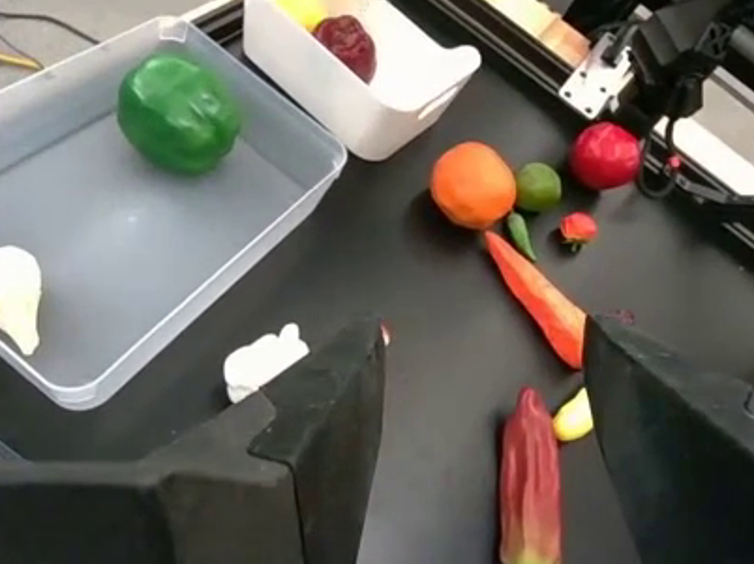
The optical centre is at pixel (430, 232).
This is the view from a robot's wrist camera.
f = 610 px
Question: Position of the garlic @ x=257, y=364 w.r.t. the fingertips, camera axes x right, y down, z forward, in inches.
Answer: (-4.7, 2.5, 10.6)

